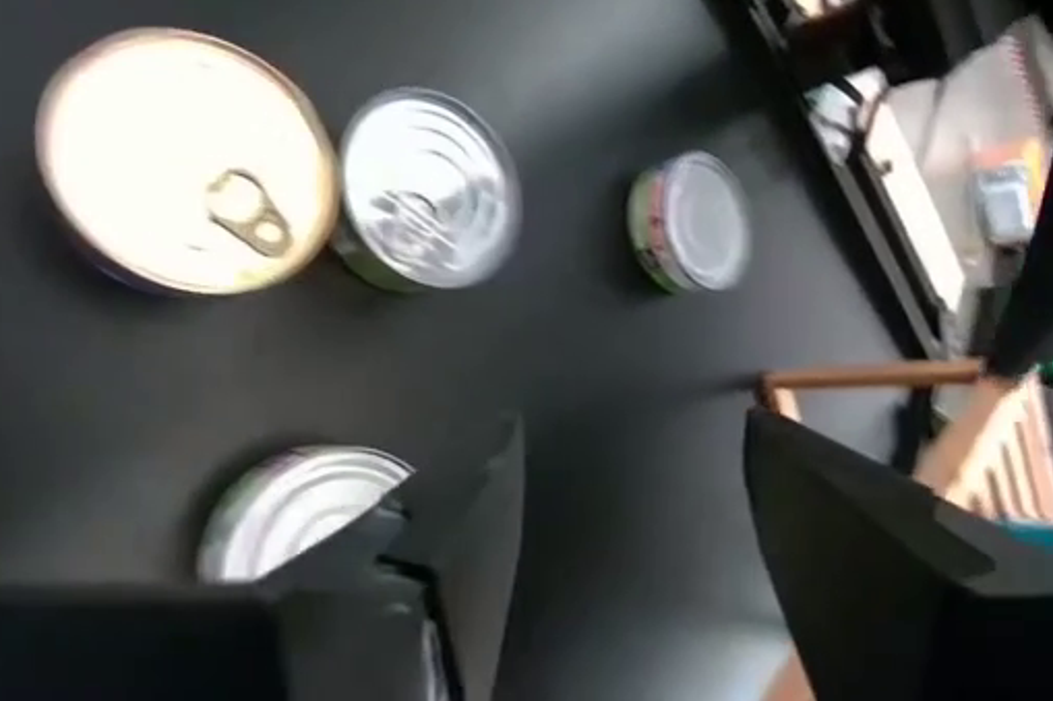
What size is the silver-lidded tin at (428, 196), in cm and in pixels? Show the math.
True size ≈ 8.7 cm
Edges: (420, 288), (438, 93)
Apparent size = √((438 - 420)² + (288 - 93)²) = 196 px
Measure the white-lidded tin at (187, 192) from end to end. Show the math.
True size ≈ 8.5 cm
Edges: (187, 32), (187, 292)
Apparent size = 292 - 32 = 260 px
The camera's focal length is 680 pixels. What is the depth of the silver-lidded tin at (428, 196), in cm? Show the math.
Distance = focal length × true size / apparent size = 680 × 8.7 / 196 = 30.2 cm
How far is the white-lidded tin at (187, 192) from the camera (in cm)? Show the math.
Distance = focal length × true size / apparent size = 680 × 8.5 / 260 = 22.2 cm
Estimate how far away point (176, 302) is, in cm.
24.9
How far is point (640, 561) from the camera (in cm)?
40.3
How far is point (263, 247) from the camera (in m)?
0.230
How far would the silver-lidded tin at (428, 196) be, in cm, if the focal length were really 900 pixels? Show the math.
Distance = focal length × true size / apparent size = 900 × 8.7 / 196 = 39.9 cm
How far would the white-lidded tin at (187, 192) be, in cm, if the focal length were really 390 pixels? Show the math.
Distance = focal length × true size / apparent size = 390 × 8.5 / 260 = 12.8 cm
